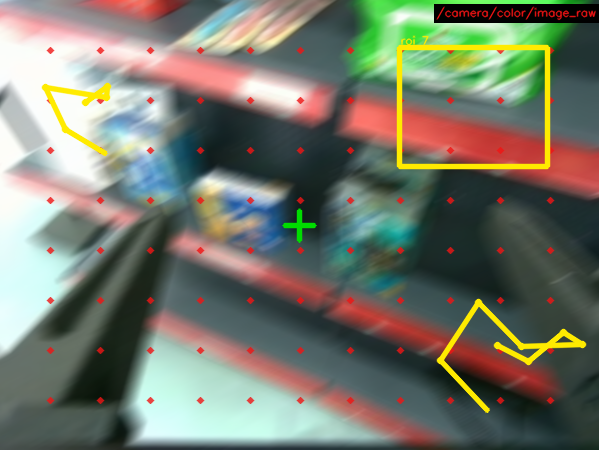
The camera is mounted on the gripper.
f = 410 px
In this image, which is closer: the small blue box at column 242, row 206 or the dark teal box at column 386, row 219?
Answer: The dark teal box.
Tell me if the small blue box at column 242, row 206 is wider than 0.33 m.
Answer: No.
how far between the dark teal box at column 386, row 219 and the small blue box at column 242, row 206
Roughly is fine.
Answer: 0.26 m.
